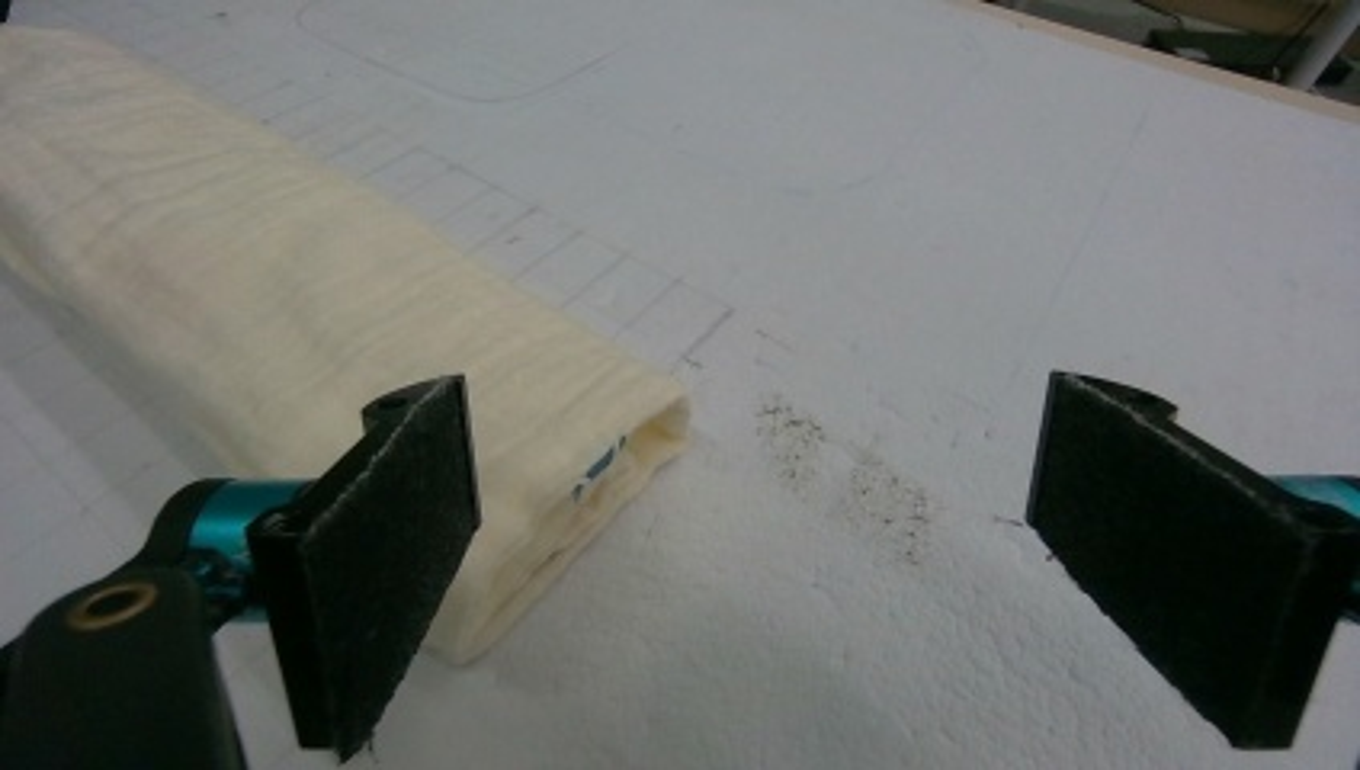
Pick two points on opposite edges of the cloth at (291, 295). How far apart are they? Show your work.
Physical size ≈ 7.7 cm
Opposite edges: (184, 419), (378, 197)
Size in the image = √((378 − 184)² + (419 − 197)²) = 295 px
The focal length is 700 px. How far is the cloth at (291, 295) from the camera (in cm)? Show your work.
Distance from the camera = focal length × physical size ÷ size in the image = 700 × 7.7 ÷ 295 = 18.3 cm
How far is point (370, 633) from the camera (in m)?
0.070
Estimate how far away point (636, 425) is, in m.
0.152
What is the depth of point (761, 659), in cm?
13.8
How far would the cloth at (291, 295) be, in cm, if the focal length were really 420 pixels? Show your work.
Distance from the camera = focal length × physical size ÷ size in the image = 420 × 7.7 ÷ 295 = 11.0 cm
